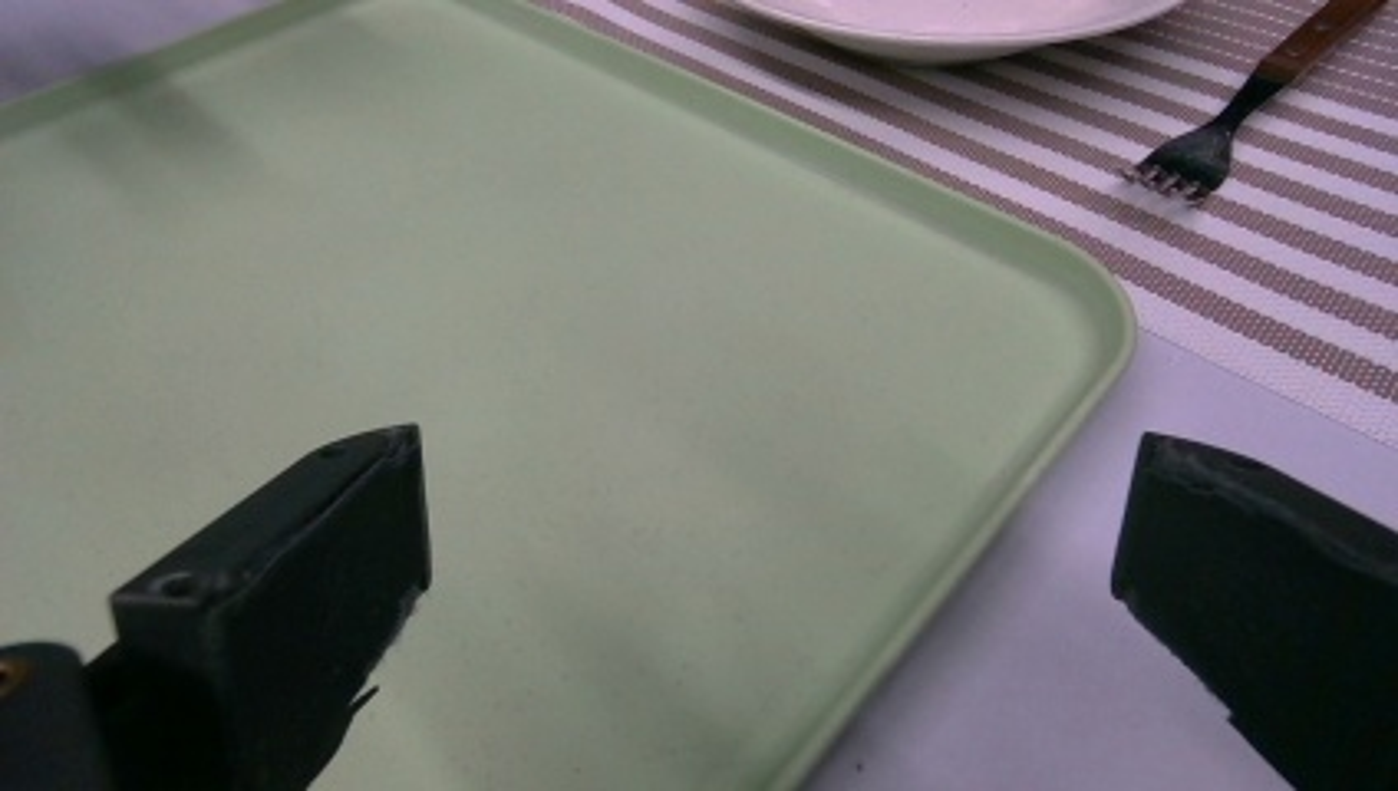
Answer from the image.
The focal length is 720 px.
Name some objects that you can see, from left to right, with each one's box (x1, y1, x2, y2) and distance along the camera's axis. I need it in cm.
green tray: [0, 0, 1134, 791], 18.5 cm
striped placemat: [541, 0, 1398, 448], 20.2 cm
fork with brown handle: [1121, 0, 1385, 204], 22.9 cm

